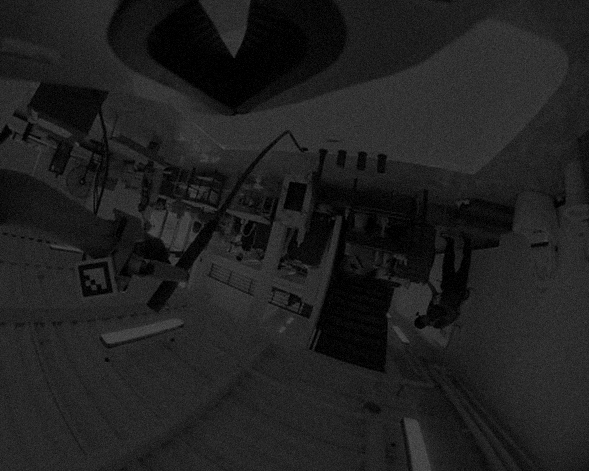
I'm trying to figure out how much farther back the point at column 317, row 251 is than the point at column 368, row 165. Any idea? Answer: 1.18 meters
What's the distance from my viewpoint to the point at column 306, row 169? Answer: 2.76 meters
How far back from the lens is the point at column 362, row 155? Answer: 0.94 meters
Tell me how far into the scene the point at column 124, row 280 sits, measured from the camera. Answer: 0.24 meters
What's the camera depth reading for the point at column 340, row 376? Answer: 2.83 meters
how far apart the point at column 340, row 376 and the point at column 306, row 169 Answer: 3.15 meters
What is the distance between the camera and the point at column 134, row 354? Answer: 1.71 meters
